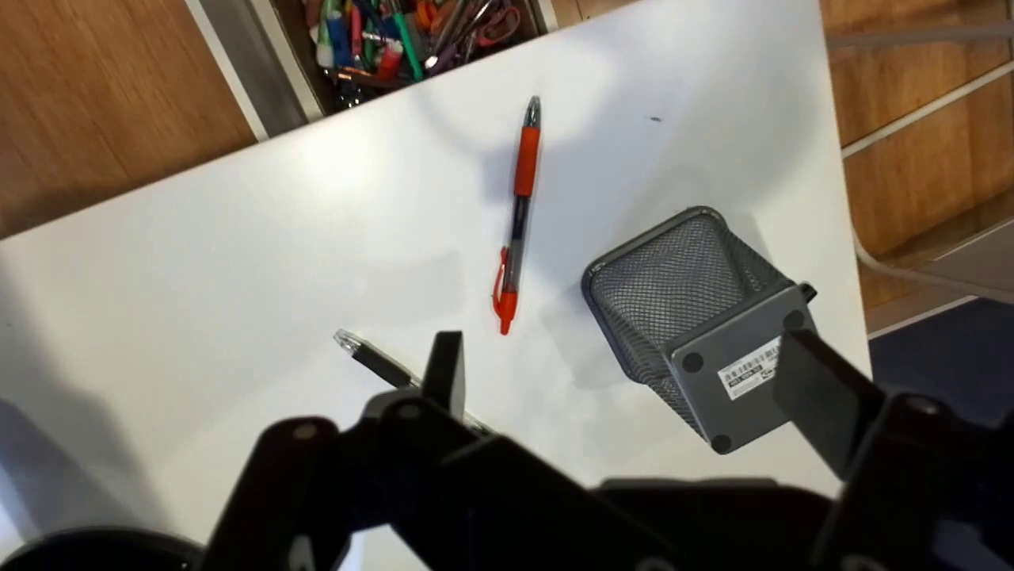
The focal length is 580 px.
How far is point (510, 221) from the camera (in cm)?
34.8
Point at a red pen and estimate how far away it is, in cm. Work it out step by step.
Pixel: (519, 214)
Endpoints: (500, 332), (534, 96)
Size in the image = sqrt((534 - 500)^2 + (332 - 96)^2) = 238 px
Physical size: about 14.2 cm
Depth = focal length * physical size / size in the image = 580 * 14.2 / 238 = 34.6 cm
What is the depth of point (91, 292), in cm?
33.6
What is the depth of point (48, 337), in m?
0.34
